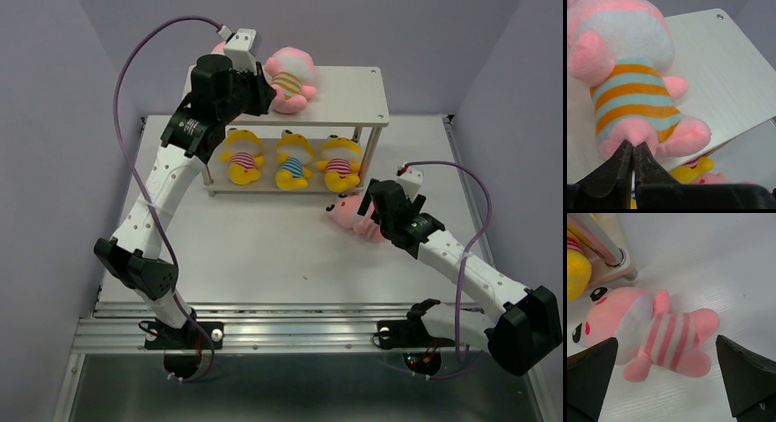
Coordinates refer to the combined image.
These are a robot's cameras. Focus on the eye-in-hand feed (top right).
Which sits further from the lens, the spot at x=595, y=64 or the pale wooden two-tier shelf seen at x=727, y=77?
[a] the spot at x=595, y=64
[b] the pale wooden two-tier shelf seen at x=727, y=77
b
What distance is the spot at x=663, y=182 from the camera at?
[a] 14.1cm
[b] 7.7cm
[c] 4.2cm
b
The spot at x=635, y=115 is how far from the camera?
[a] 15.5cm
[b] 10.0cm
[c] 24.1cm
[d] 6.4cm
a
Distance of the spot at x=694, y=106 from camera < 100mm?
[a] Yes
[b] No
b
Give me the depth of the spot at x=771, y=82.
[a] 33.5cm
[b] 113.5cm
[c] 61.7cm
a
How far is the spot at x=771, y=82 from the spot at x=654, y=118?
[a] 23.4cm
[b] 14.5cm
a
